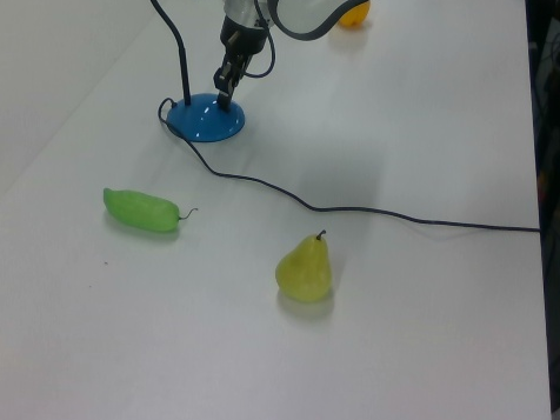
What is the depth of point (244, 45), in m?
1.124
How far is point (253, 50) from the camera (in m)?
1.133
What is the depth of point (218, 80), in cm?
114.9
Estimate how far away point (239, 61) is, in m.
1.160
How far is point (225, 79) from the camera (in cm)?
114.3
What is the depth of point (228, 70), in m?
1.148
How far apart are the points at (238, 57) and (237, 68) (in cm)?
3.0
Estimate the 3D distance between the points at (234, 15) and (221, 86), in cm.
12.6
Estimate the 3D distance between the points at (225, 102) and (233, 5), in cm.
19.8
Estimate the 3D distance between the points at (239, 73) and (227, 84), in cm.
4.1
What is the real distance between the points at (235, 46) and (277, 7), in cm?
16.9
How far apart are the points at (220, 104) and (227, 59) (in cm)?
10.8
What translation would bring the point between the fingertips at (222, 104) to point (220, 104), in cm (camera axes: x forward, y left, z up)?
-1.4, 0.4, -0.1
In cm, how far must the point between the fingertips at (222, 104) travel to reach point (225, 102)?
2.0
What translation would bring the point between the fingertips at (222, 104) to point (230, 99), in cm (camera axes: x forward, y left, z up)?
-1.8, -1.2, 0.7
